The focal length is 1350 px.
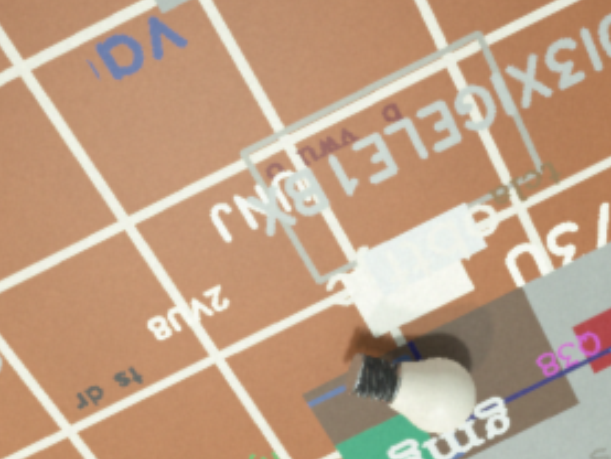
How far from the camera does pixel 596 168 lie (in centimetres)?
41.1

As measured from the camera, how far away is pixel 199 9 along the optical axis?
38.2 cm

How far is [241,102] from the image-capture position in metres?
0.39

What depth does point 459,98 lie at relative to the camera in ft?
1.30

